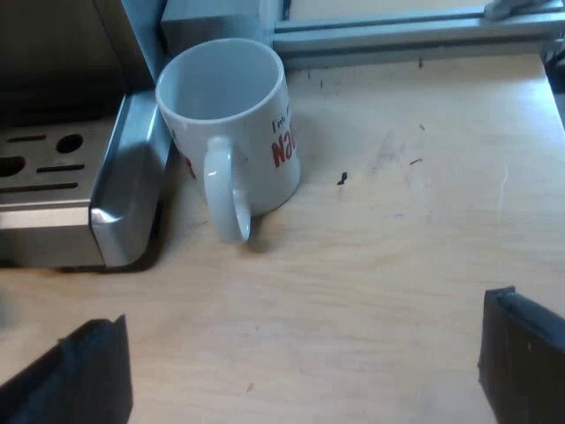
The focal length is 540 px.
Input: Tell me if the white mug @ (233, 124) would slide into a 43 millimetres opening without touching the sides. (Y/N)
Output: N
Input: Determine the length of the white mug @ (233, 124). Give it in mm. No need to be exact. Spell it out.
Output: One hundred twenty-one millimetres
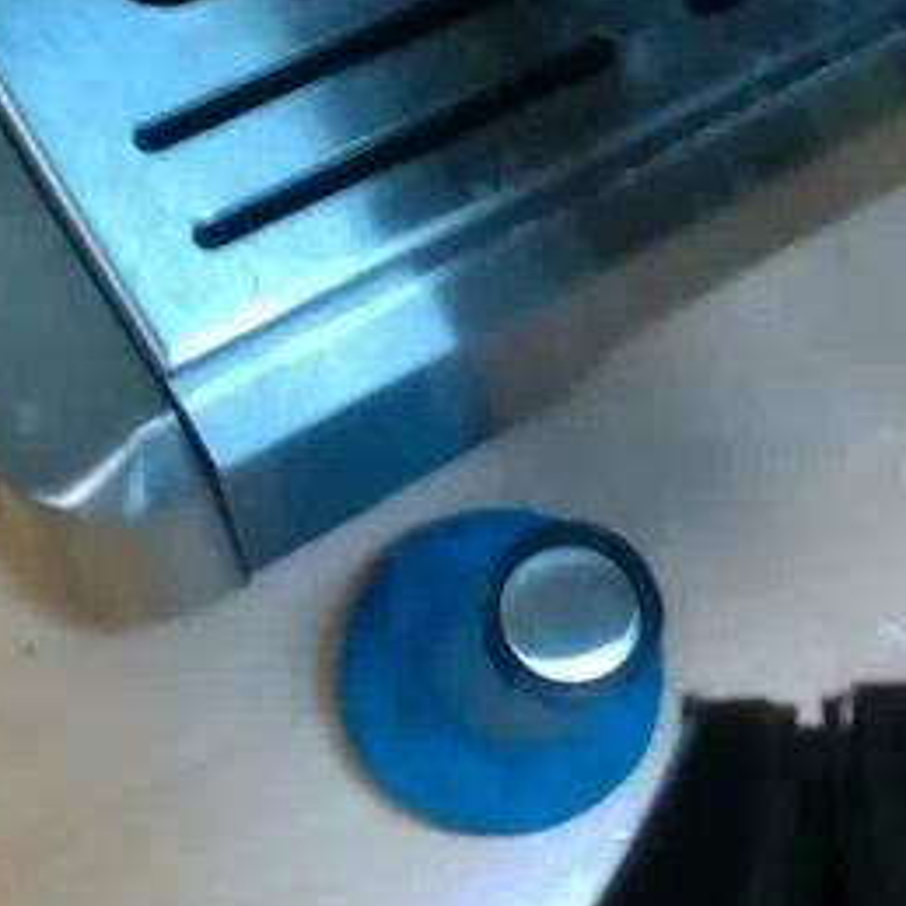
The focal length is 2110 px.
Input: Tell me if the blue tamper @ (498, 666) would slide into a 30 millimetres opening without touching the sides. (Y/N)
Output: N
